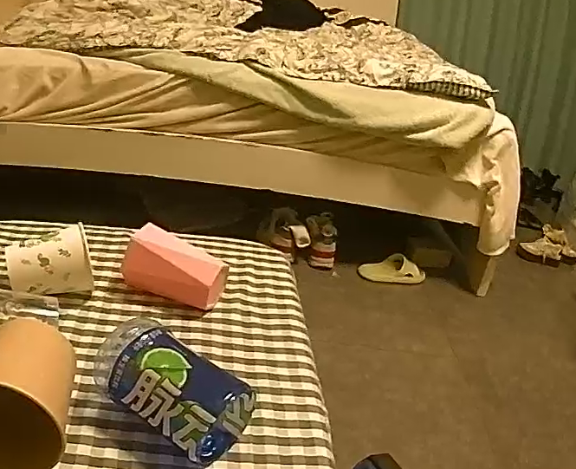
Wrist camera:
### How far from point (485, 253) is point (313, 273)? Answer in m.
0.599 m

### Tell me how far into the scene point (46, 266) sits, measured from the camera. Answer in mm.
464 mm

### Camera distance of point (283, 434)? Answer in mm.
401 mm

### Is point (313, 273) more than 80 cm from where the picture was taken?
yes

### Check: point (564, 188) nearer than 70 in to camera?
no

